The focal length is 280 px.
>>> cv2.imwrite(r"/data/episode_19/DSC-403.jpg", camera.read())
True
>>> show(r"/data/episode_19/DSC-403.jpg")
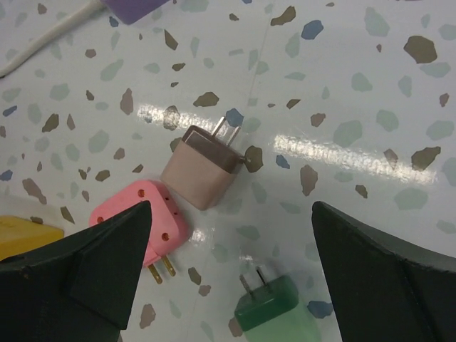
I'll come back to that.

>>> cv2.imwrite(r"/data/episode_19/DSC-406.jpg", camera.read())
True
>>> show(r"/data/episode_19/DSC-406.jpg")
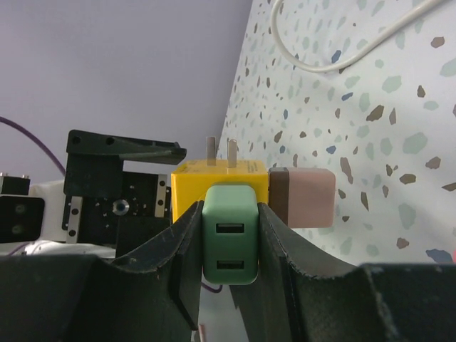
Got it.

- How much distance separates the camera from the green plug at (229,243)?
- 5.0 in
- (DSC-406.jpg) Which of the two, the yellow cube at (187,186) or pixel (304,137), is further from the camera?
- pixel (304,137)
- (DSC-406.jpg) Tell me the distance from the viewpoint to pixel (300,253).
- 3.1 in
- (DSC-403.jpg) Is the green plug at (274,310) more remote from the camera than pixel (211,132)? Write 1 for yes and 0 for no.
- 0
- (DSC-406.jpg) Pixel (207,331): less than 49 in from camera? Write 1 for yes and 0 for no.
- 1
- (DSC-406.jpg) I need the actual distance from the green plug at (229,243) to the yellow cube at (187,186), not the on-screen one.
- 2.1 in
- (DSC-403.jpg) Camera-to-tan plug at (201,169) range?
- 7.1 in
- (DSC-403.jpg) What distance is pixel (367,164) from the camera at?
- 7.3 in
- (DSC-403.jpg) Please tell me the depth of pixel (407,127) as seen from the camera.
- 7.1 in
